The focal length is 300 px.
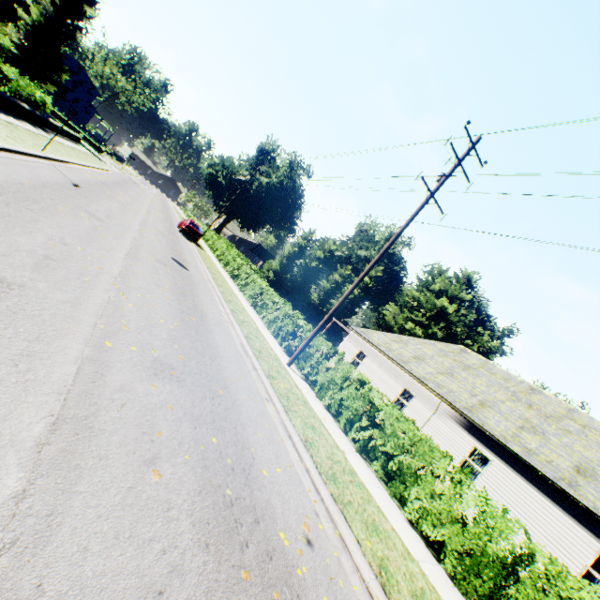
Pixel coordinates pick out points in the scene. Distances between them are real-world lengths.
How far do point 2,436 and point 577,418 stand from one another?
2295 centimetres

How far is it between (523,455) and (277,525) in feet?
47.9

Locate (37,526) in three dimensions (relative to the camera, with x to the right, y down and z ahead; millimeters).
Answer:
(-1875, 1614, 2139)

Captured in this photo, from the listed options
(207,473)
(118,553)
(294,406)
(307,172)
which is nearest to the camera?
(118,553)

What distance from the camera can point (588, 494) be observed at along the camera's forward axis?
11.8m

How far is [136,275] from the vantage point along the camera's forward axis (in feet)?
27.7

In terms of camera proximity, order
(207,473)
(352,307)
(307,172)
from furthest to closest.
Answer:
(307,172) > (352,307) > (207,473)

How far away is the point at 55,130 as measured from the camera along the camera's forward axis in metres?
22.8

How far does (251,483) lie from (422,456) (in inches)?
205

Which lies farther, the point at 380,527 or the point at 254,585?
the point at 380,527

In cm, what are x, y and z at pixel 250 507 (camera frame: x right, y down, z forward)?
(-63, 267, 385)

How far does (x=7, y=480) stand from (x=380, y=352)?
70.5ft

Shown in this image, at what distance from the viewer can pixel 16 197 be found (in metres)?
7.03

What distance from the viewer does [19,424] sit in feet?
8.71

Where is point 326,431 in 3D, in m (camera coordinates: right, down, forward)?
(0.75, 3.69, 8.40)

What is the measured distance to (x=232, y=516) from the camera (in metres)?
3.52

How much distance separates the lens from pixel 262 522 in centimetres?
378

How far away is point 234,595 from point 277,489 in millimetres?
1913

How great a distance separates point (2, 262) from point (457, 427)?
18720 millimetres

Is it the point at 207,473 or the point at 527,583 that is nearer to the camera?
the point at 207,473

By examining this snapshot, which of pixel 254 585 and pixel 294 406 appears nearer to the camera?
pixel 254 585

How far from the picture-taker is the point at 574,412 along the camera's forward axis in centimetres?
1680

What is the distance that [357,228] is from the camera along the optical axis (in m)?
67.0
